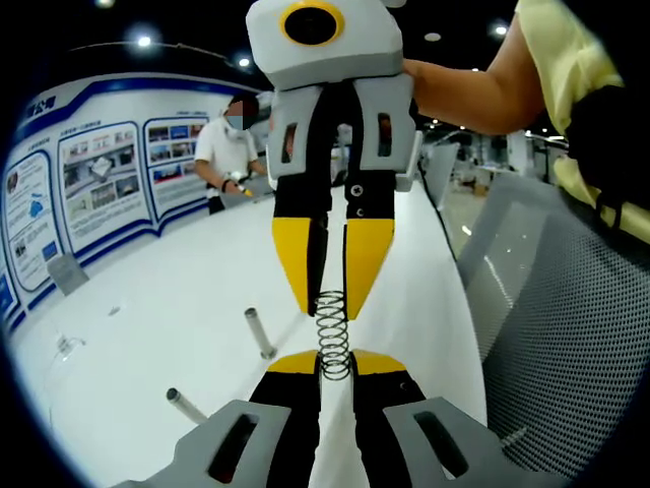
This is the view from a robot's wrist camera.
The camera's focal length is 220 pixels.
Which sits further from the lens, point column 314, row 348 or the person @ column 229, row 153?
person @ column 229, row 153
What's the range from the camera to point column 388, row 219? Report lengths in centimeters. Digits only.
8.8
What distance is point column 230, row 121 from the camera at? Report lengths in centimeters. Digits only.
111.5
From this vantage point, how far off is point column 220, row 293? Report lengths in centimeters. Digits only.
31.7
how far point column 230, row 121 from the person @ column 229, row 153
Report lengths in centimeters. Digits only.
22.2
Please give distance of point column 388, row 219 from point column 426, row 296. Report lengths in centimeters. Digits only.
20.6
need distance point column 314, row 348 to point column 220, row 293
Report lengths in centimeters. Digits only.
20.3
